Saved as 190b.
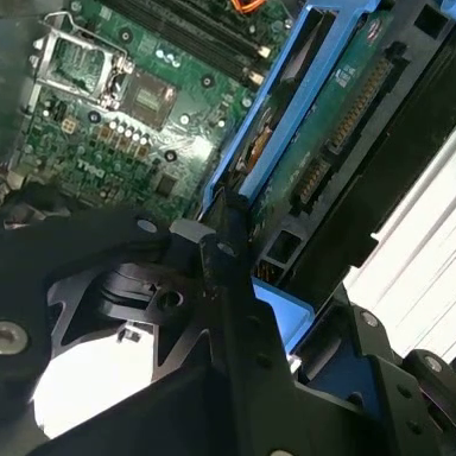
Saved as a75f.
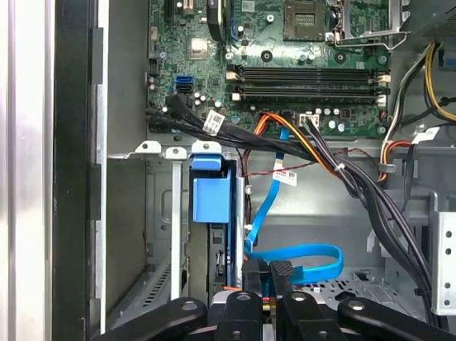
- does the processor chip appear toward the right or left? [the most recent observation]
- Right.
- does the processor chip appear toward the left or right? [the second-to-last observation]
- Left.
